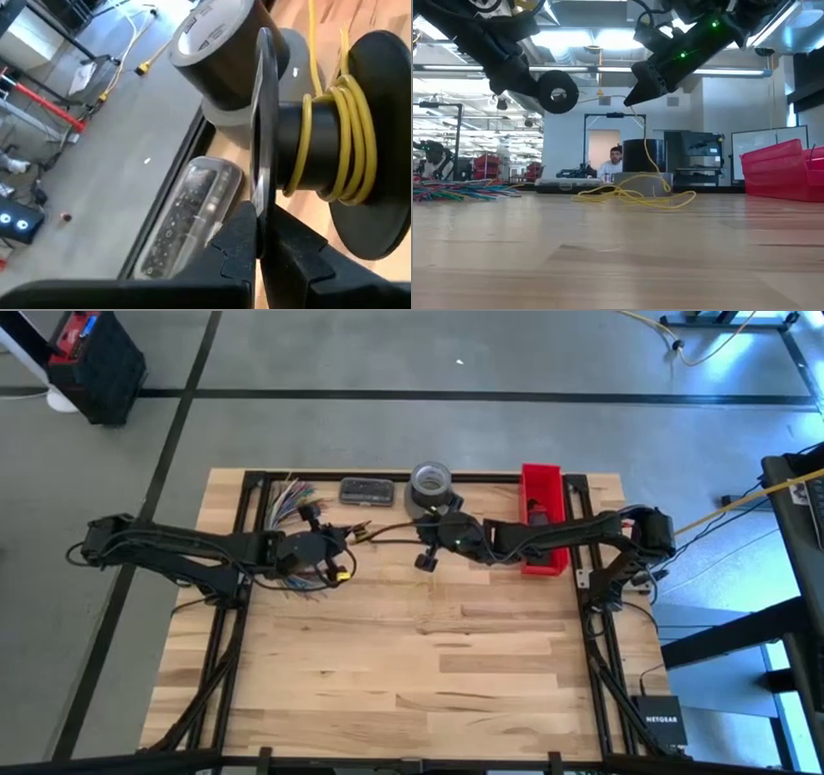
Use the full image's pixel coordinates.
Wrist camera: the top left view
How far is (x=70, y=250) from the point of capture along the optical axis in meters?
2.072

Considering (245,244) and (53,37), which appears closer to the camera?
(245,244)

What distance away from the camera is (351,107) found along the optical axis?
99 mm

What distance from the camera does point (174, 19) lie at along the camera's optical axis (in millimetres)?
3025

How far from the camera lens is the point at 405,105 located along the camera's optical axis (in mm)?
87

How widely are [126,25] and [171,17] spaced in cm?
82.8

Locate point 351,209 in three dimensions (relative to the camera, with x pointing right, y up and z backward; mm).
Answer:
(50, -18, -108)

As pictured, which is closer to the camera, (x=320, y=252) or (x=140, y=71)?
(x=320, y=252)

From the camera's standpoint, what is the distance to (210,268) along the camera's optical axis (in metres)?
0.062

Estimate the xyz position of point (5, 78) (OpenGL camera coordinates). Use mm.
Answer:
(-1565, 599, -2673)

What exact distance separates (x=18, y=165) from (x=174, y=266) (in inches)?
131.07

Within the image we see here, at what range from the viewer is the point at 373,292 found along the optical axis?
3.6cm

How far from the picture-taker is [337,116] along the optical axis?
0.101m

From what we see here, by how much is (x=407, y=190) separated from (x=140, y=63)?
307.5 centimetres

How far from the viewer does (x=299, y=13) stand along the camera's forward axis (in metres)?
0.456

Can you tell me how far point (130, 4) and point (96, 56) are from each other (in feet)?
2.639

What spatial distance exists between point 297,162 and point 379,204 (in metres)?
0.027

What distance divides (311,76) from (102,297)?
0.336 m

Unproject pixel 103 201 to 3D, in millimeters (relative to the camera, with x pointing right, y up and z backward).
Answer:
(-644, -302, -2125)

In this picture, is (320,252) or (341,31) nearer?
(320,252)

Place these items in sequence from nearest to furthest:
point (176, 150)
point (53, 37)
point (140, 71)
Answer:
point (176, 150)
point (140, 71)
point (53, 37)

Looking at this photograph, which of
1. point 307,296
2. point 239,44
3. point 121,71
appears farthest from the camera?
point 121,71

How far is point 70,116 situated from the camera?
10.104ft
